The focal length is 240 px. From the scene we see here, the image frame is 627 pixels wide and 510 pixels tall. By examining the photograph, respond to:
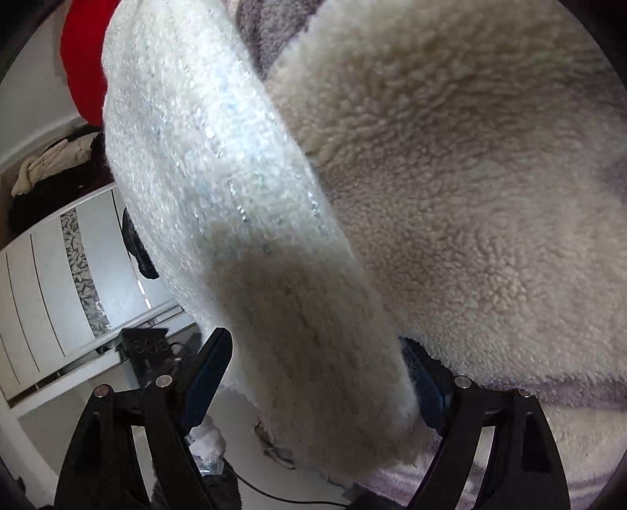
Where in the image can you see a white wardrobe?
[59, 283]

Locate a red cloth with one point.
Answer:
[84, 59]

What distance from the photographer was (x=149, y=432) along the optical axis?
48 millimetres

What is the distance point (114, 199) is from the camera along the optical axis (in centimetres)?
104.5

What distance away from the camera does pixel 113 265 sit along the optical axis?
3.536 ft

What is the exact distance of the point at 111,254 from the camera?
1.07 m

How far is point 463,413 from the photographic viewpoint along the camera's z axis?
0.06m

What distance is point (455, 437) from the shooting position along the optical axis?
0.05 m

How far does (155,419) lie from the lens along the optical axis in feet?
0.17
